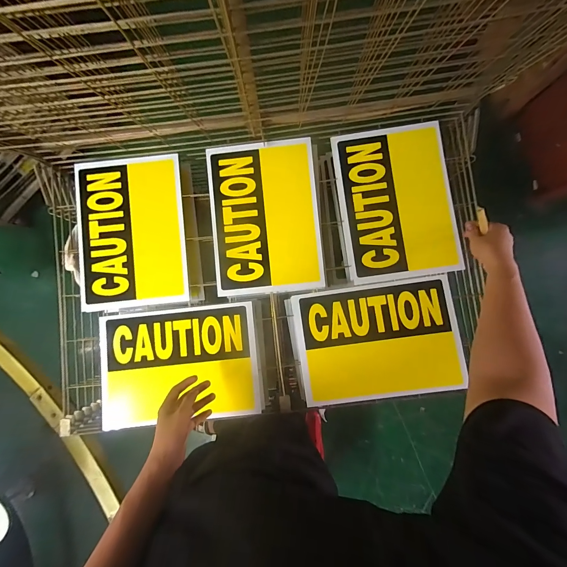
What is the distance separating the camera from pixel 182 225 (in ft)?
2.178

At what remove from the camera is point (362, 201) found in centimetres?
65.8

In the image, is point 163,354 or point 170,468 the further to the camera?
point 163,354

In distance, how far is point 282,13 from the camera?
36.8cm

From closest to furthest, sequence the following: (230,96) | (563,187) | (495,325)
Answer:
1. (495,325)
2. (230,96)
3. (563,187)

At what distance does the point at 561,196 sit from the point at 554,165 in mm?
141

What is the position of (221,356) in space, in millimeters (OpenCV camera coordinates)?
(-142, 166, 644)

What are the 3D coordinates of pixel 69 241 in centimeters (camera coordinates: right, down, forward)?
(-53.9, -10.6, 71.2)

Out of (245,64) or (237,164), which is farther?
(237,164)

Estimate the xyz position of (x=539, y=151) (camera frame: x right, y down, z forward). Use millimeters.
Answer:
(1146, -589, 1265)

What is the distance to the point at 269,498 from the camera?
0.419 meters

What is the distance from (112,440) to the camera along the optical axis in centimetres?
82.7

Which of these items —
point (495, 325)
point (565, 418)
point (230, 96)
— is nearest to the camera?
point (495, 325)

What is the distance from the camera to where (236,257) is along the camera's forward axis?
659 millimetres

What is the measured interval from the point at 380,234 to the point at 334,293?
0.174m

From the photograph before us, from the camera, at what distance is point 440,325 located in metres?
0.625

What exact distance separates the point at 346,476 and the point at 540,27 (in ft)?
5.194

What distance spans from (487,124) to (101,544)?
1669 millimetres

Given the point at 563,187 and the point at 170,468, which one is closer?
the point at 170,468

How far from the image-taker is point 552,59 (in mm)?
1091

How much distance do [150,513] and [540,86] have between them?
1863mm

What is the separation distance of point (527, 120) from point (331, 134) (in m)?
1.205

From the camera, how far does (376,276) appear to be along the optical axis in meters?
0.647
